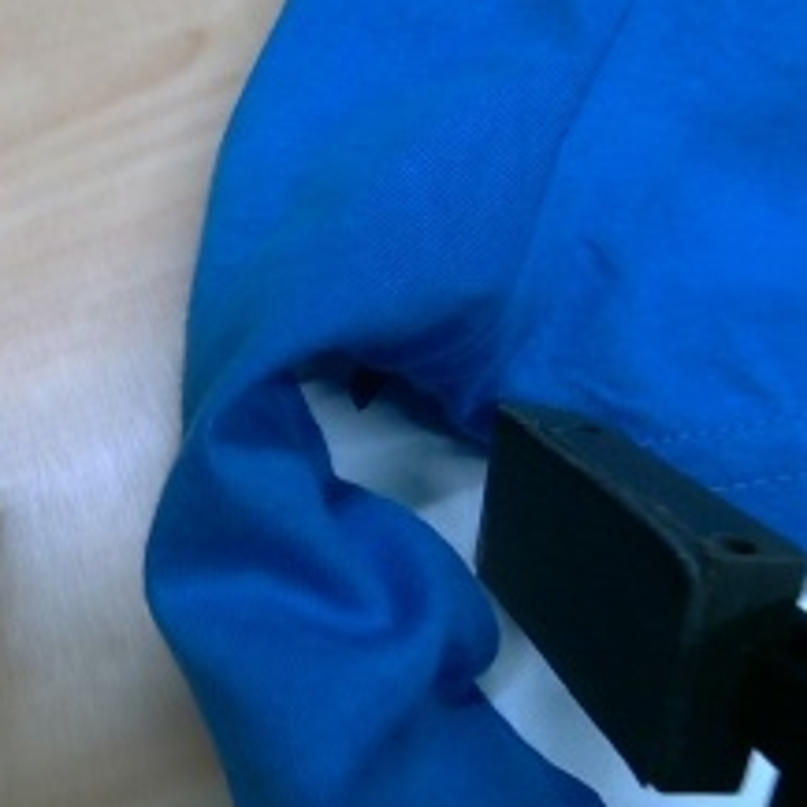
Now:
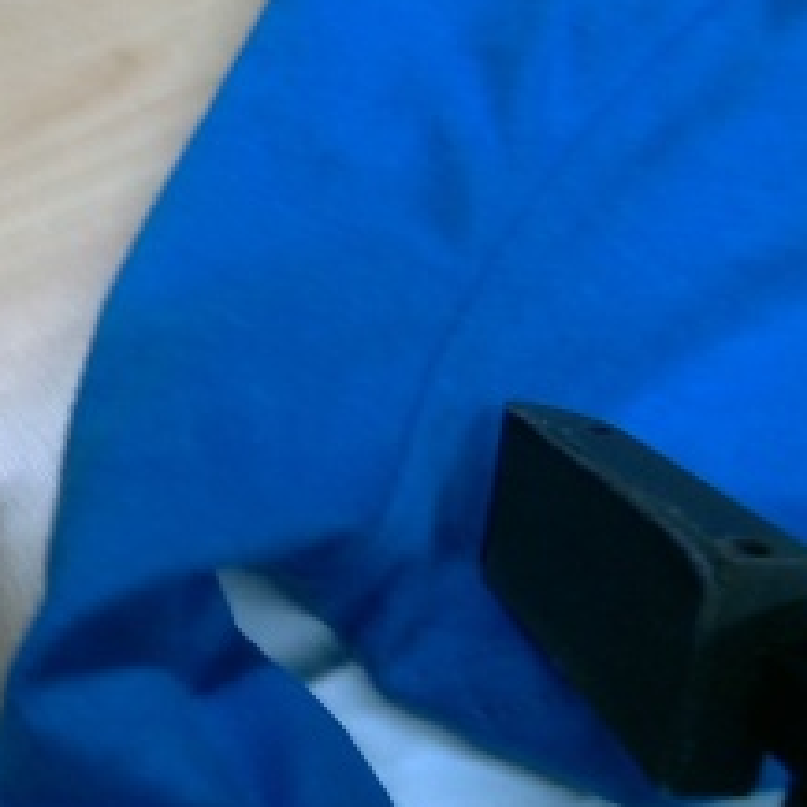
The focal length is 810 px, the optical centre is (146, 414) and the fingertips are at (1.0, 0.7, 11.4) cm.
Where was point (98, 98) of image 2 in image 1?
[172, 73]
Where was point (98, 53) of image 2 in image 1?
[171, 33]
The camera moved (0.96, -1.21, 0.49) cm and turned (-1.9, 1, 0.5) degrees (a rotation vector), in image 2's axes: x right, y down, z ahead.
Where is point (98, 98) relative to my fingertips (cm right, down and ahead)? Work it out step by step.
In image 1: (172, 73)
Lens distortion: small
Without the rotation = (172, 73) rotated by (1.9, -1, -0.5) degrees = (155, 41)
Disparity in x = 155 - 98 = 57 px
Pixels from centre = 155 - 146 = 9 px
Depth = (focal length × move right - pixels from centre × move ahead) / disparity = (810 × 0.96 - 9 × 0.49) / 57 = (777.6 - 4.41) / 57 = 773.19 / 57 = 13.6 cm
Right of the camera = (x - centre x) × depth / focal length = (98 - 146) × 13.6 / 810 = -0.8 cm
Down from the camera = (y - centre y) × depth / focal length = (98 - 414) × 13.6 / 810 = -5.3 cm
From the fingertips = (right, down, depth) - fingertips = (-0.8, -5.3, 13.6) - (1.0, 0.7, 11.4) = (-1.8, -6.0, 2.2) cm
Between the fingers? no
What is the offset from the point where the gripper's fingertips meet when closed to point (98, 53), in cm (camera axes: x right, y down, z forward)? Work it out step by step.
In image 1: (171, 33)
Lens distortion: small
Without the rotation = (171, 33) rotated by (1.9, -1, -0.5) degrees = (154, 0)
Disparity in x = 154 - 98 = 56 px
Pixels from centre = 154 - 146 = 8 px
Depth = (focal length × move right - pixels from centre × move ahead) / disparity = (810 × 0.96 - 8 × 0.49) / 56 = (777.6 - 3.92) / 56 = 773.68 / 56 = 13.8 cm
Right of the camera = (x - centre x) × depth / focal length = (98 - 146) × 13.8 / 810 = -0.8 cm
Down from the camera = (y - centre y) × depth / focal length = (53 - 414) × 13.8 / 810 = -6.2 cm
From the fingertips = (right, down, depth) - fingertips = (-0.8, -6.2, 13.8) - (1.0, 0.7, 11.4) = (-1.8, -6.9, 2.4) cm
Between the fingers? no
